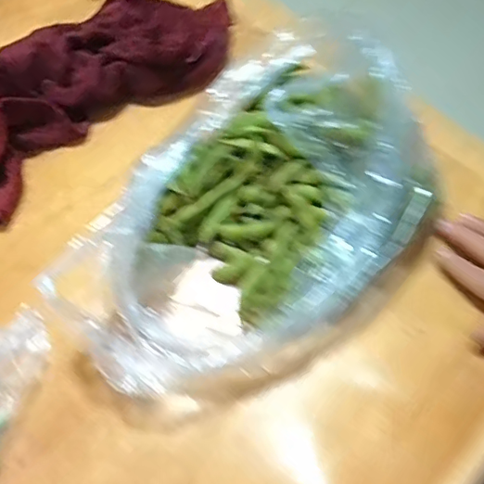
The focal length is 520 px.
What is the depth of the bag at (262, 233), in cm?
37.4
